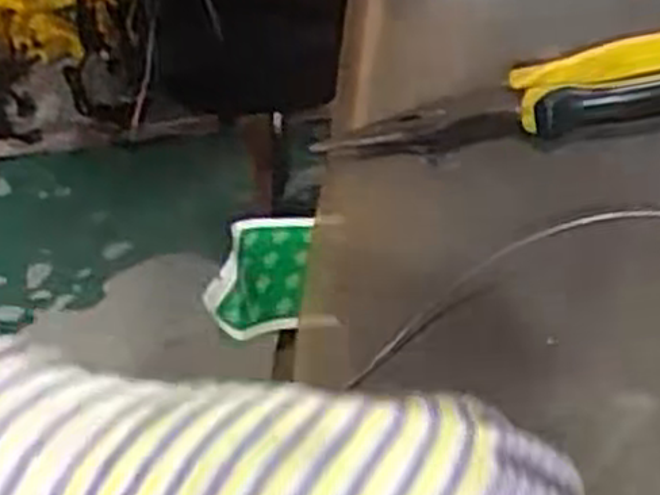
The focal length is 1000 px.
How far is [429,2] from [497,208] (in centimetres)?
23.3

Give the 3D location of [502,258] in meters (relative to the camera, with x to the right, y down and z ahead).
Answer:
(0.066, 0.004, 0.376)

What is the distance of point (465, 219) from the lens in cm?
40.7

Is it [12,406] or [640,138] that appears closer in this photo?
[12,406]

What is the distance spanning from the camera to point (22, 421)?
229mm

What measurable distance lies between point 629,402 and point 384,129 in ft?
0.605

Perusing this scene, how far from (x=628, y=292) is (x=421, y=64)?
1.103ft

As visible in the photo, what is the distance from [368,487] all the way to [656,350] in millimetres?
177

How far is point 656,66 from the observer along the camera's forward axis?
0.451 m

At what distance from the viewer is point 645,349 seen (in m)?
0.336

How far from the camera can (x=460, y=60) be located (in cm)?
63.0

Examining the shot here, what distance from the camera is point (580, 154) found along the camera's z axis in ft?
1.400

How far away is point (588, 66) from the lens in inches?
18.04

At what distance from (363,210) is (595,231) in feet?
0.323

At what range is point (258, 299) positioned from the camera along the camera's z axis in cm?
40.5

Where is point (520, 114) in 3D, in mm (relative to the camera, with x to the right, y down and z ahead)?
(85, -59, 435)

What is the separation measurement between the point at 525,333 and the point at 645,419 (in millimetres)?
55

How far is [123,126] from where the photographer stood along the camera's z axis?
189.1 centimetres

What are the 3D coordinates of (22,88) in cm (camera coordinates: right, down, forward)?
(-52.5, -28.5, 194.0)
